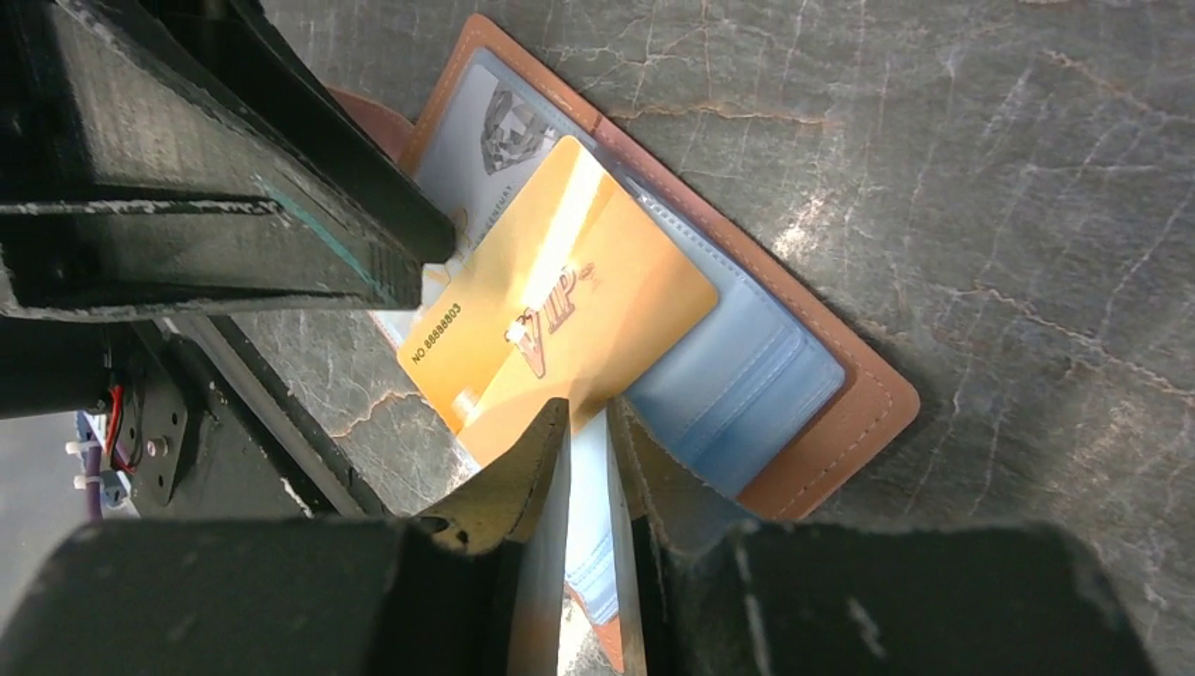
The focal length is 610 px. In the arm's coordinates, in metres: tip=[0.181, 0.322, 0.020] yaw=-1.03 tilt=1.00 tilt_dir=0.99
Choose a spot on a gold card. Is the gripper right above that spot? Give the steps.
Gold card: at (578, 295)
Spot straight below the gripper: (617, 404)
Offset right in the image ≈ -0.005 m
Offset up in the image ≈ 0.029 m
Image right, in the arm's axes = (cos(yaw), sin(yaw)) = (cos(-1.03), sin(-1.03)) = (0.515, -0.857)
Image up, in the arm's axes = (-sin(yaw), cos(yaw)) = (0.857, 0.515)
Move = offset right * image right + offset up * image up = -0.005 * (0.515, -0.857) + 0.029 * (0.857, 0.515) = (0.022, 0.019) m
Target = tip + move = (0.181, 0.322) + (0.022, 0.019) = (0.203, 0.341) m
Distance to move = sqrt(0.022^2 + 0.019^2) = 0.029 m
Lined up (within 0.02 m)? 0.029 >= 0.02, so no
